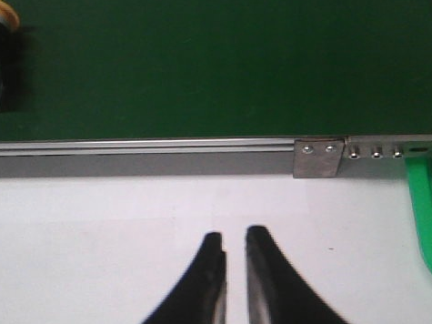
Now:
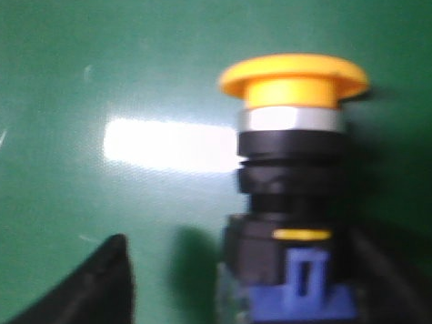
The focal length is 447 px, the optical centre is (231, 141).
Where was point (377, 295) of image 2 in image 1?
on the gripper
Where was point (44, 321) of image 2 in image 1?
on the gripper
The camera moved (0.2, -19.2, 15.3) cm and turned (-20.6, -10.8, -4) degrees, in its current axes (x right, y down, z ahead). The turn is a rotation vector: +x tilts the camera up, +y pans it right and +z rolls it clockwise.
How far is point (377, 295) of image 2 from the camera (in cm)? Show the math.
In image 1: it moves with the camera, so can't triangulate
Depth ≈ 9.1 cm
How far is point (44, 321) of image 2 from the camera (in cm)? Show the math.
In image 1: it moves with the camera, so can't triangulate
Depth ≈ 7.5 cm
